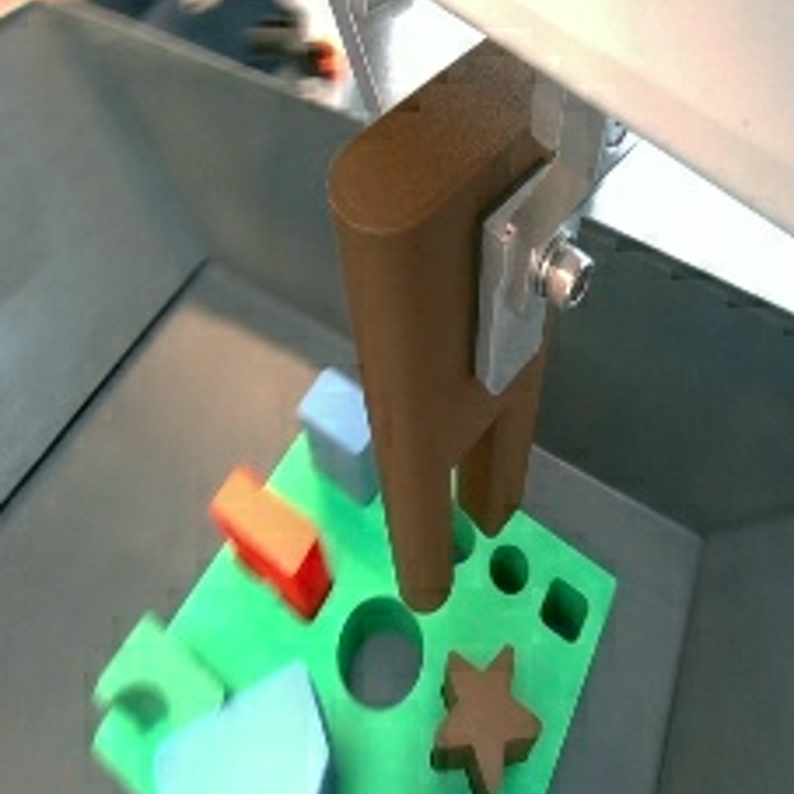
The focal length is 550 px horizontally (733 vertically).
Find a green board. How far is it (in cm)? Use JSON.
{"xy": [522, 589], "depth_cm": 38.5}
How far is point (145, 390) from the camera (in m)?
0.476
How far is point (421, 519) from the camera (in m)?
0.176
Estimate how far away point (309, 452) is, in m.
0.377
